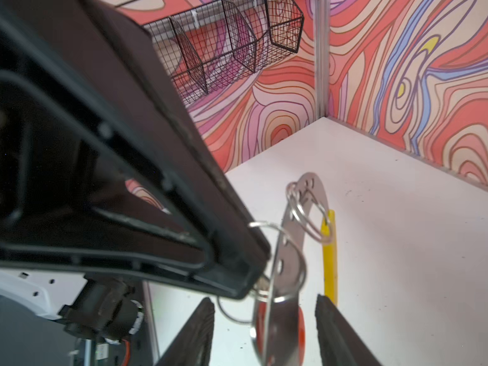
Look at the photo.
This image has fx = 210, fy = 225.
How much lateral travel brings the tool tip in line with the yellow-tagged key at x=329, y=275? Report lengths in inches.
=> right: 1.4in
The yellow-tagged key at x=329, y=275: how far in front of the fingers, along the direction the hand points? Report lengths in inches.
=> 0.6in
